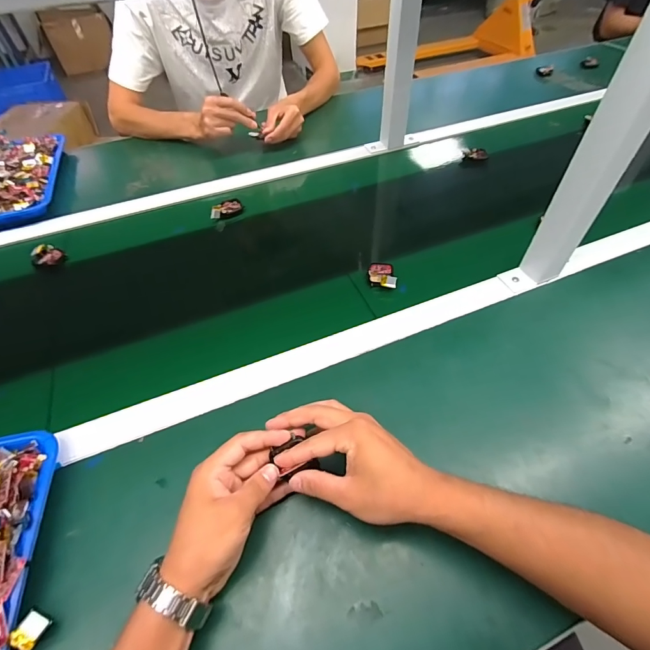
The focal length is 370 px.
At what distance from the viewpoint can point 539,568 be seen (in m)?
0.294

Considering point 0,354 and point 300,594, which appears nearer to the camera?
point 300,594

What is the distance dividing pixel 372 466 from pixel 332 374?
6.34 inches

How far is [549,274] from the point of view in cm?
50.8

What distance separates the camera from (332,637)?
1.050ft

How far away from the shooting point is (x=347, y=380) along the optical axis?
0.455 metres

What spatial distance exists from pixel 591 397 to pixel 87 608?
0.530 metres

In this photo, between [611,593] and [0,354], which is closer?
[611,593]

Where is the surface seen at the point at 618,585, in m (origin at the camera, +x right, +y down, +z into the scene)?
(0.207, 0.181, 0.278)

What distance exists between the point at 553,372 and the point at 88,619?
20.58 inches

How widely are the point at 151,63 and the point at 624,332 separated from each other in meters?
1.034

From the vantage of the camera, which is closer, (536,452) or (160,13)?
(536,452)

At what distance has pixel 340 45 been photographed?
7.227ft

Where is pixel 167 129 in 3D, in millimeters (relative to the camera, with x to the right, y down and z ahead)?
(-346, -434, 786)

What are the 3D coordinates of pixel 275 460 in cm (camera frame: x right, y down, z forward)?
(-4.4, 12.0, 34.8)

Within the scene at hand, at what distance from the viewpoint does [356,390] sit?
0.450m

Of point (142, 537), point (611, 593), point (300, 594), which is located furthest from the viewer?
point (142, 537)

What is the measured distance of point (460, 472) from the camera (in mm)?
386

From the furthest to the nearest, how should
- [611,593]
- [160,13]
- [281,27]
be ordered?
[281,27] > [160,13] > [611,593]

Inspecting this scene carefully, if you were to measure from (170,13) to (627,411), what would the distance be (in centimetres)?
105.7

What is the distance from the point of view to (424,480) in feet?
1.018

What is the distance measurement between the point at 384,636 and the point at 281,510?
12.7 centimetres

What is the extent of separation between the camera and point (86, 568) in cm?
34.8
